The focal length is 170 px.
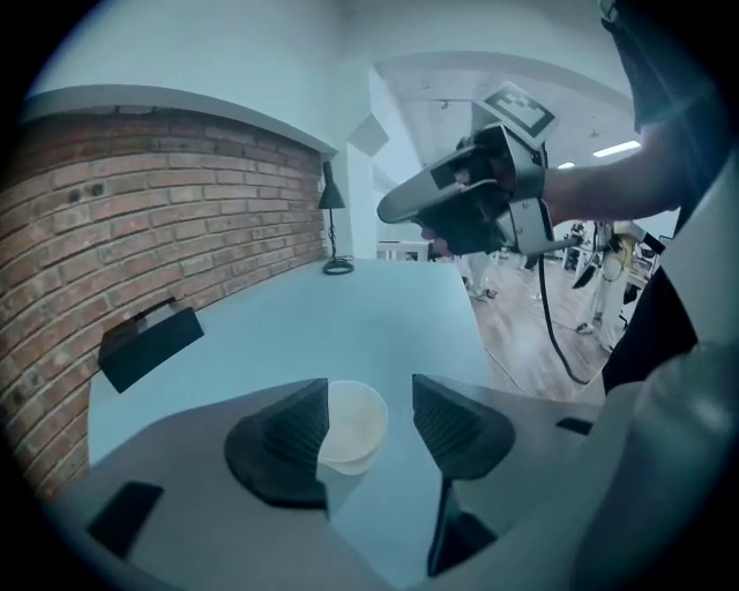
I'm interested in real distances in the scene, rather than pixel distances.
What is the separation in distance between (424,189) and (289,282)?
2.164 feet

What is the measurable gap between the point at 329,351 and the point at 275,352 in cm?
10.7

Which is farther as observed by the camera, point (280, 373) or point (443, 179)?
point (280, 373)

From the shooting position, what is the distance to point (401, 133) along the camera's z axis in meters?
2.049

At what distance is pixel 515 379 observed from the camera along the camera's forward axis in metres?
0.976

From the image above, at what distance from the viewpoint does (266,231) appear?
0.683 meters

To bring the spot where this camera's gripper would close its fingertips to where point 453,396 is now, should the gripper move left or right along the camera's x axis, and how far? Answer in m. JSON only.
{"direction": "right", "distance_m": 0.026}

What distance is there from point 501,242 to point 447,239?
5.9 cm

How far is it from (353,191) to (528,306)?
8.200 feet

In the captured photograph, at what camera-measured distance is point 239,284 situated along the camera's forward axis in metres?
0.596

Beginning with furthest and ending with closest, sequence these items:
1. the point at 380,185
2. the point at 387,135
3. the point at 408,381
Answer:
the point at 380,185
the point at 387,135
the point at 408,381

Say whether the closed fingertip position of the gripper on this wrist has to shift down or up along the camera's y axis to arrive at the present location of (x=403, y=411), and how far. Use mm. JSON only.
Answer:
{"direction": "down", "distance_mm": 95}

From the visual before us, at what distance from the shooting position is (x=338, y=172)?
36.12 inches

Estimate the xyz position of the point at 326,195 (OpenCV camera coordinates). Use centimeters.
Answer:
(-19.0, -41.2, 66.1)

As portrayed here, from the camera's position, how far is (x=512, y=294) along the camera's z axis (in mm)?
2198

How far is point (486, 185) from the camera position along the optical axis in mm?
122

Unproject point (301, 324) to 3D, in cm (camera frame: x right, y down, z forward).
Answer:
(-16.3, 7.3, 39.0)

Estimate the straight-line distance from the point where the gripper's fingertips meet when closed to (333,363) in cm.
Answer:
19.4

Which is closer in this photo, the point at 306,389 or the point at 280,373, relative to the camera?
the point at 306,389

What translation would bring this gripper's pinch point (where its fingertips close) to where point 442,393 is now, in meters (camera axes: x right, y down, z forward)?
(0.024, -0.009, -0.041)

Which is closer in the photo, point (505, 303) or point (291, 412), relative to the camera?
point (291, 412)

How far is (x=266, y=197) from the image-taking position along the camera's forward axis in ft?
2.124

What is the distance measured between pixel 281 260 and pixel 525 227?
894mm

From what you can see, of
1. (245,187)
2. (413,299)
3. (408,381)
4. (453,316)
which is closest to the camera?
(408,381)

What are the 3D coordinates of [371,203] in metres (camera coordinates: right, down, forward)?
(-0.003, -0.688, 1.240)

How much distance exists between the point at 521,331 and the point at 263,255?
7.244ft

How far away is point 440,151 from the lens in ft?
10.592
